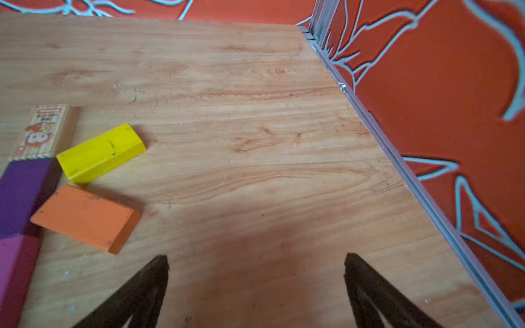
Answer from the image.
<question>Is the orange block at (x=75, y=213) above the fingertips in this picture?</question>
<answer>Yes.</answer>
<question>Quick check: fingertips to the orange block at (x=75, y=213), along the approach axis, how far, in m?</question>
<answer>Estimated 0.04 metres.</answer>
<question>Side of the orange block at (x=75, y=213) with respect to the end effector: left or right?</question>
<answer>Left, as far as I can tell.</answer>
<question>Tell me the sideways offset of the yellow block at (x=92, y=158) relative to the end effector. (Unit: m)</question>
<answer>From here, 0.15 metres to the left.</answer>
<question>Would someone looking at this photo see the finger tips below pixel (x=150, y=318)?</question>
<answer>No.</answer>
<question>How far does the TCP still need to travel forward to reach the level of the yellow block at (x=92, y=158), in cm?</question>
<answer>Something like 8 centimetres.</answer>
